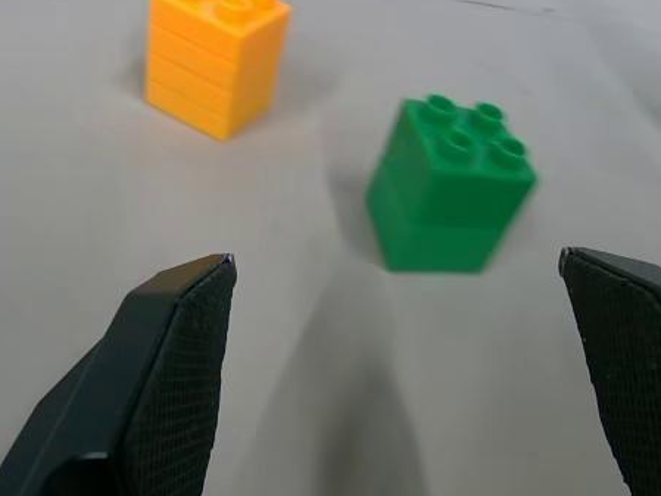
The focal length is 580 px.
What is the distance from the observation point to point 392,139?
164 mm

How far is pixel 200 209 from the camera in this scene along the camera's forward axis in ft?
0.535

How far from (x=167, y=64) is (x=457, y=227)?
0.099 metres

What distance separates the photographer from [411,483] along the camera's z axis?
0.120 m

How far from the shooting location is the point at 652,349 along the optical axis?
0.234ft

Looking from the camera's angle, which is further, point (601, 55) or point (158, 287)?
point (601, 55)

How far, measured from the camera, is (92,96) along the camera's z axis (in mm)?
185

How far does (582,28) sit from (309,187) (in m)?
0.256

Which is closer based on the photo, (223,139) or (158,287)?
(158,287)

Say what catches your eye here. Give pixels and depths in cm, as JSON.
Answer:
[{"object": "yellow-orange cube", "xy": [215, 50], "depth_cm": 16.5}, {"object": "green cube", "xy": [449, 186], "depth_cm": 14.3}]

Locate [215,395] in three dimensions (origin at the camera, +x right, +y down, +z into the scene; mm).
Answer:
(-17, 22, 89)

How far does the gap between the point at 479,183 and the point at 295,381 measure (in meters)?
0.066

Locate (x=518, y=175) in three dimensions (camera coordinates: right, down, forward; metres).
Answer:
(0.048, -0.018, 0.146)

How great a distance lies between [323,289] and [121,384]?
0.306ft

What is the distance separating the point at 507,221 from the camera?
156 mm

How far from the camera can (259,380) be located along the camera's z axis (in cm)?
12.8

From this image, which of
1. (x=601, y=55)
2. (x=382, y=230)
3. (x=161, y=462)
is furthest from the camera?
(x=601, y=55)

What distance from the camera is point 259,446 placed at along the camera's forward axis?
0.382ft
